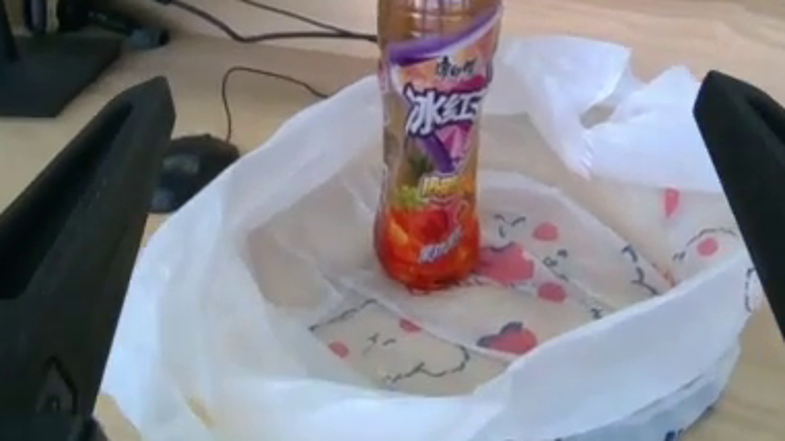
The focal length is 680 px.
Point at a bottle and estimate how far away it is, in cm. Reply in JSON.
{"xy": [435, 91], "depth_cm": 32.2}
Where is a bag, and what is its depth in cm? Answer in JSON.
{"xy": [229, 310], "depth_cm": 31.6}
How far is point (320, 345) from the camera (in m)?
0.355
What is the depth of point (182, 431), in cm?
24.1
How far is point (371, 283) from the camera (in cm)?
39.7
